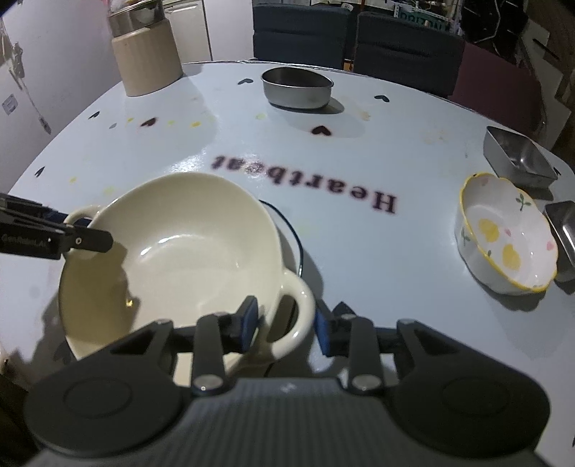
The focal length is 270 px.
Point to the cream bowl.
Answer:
[173, 244]

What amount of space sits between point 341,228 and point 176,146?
0.280 meters

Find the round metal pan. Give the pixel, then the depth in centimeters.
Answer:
(297,88), 33.6 centimeters

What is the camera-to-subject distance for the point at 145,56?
0.368 metres

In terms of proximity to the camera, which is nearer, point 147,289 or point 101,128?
point 147,289

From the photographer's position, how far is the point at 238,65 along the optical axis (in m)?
0.521

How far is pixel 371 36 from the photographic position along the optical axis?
2.071 ft

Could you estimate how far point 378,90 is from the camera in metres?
0.450

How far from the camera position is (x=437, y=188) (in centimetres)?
31.1

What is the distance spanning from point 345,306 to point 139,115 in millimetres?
517

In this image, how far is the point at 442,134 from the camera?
37.8cm

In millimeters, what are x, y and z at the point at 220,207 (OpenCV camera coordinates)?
(-55, -30, 203)

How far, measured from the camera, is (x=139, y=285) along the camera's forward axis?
0.635 feet

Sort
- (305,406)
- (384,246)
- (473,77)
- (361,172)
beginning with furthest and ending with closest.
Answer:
(473,77)
(361,172)
(384,246)
(305,406)

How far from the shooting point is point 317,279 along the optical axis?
0.248m

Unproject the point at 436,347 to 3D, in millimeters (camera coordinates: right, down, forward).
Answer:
(47, 33, 71)

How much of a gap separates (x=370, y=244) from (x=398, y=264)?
36 millimetres

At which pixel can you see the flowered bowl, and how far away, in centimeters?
(507, 237), 25.0 centimeters

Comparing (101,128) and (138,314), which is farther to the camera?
(101,128)

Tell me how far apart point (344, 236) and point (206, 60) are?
2296mm

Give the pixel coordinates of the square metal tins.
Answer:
[518,158]
